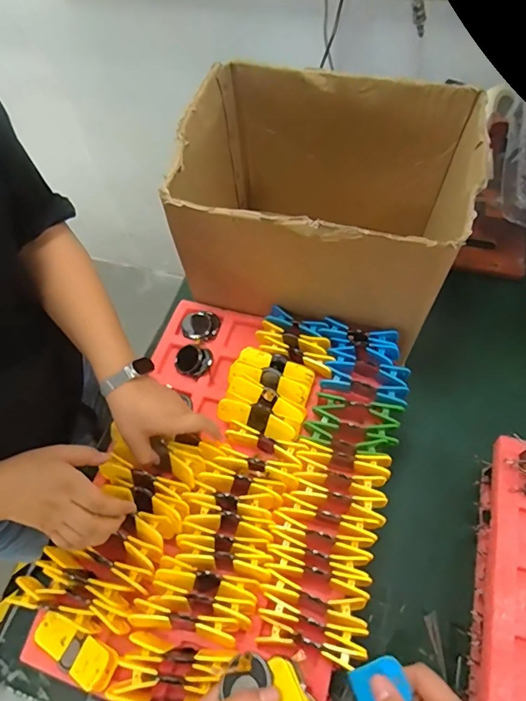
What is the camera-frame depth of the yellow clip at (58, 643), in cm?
48.7
